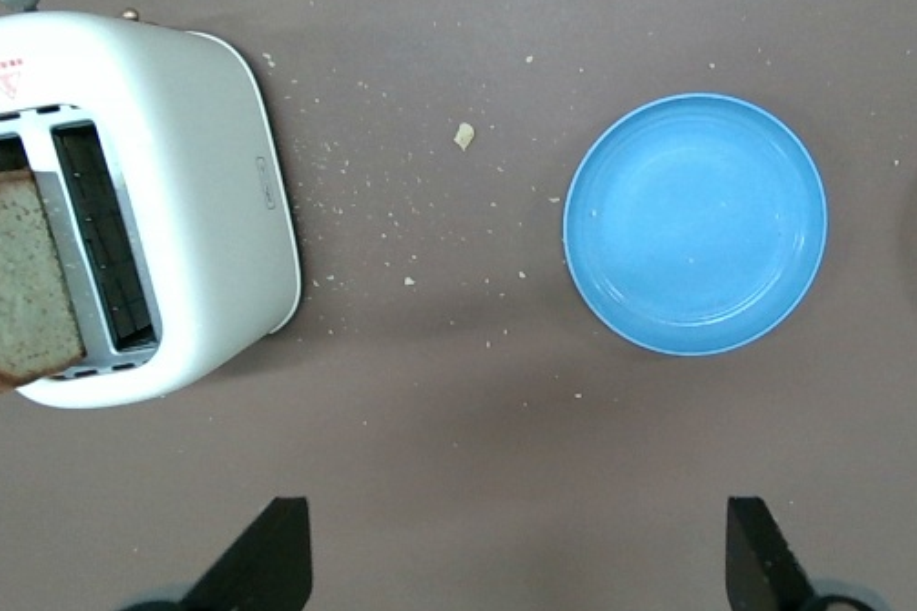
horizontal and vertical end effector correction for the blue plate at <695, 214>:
Right by 110 millimetres, up by 52 millimetres
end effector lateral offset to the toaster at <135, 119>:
Left by 222 millimetres
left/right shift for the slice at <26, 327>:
Left by 270 millimetres
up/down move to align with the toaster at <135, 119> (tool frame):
Up by 111 millimetres
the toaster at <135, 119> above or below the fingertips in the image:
Above
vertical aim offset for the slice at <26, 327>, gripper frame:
Up by 2 millimetres
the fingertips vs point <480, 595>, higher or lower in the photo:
Higher
